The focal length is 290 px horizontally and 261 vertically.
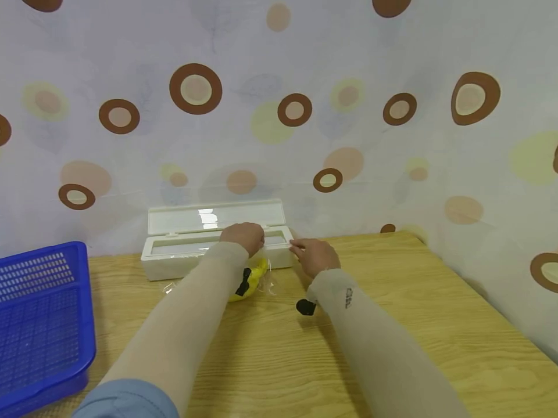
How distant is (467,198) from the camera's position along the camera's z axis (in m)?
0.65

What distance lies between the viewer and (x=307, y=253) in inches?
22.94

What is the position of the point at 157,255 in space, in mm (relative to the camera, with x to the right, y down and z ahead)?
(-263, 111, 598)

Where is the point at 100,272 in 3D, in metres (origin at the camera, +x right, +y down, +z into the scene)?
(-0.421, 0.166, 0.640)

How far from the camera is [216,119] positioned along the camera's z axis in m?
0.60

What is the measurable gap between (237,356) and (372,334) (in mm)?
237

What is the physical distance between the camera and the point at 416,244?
0.79 metres

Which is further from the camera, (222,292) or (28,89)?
(28,89)

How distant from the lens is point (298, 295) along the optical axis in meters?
0.62

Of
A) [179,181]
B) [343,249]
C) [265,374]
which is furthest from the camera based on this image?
[343,249]

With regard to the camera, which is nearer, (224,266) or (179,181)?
(224,266)

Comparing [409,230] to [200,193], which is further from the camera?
[409,230]

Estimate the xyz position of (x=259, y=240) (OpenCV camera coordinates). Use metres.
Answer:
(-0.040, 0.068, 0.565)

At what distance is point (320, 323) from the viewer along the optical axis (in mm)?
560

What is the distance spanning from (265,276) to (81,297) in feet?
1.12

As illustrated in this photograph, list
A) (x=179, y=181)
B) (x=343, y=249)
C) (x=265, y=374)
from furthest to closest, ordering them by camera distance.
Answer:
1. (x=343, y=249)
2. (x=179, y=181)
3. (x=265, y=374)

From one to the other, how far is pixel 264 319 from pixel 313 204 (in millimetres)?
343

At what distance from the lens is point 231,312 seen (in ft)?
1.87

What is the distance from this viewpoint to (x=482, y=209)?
63.2 cm

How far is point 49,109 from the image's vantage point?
1.602 feet

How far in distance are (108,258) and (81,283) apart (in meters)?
0.21

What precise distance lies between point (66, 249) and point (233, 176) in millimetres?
409

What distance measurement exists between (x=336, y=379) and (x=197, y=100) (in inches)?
23.69
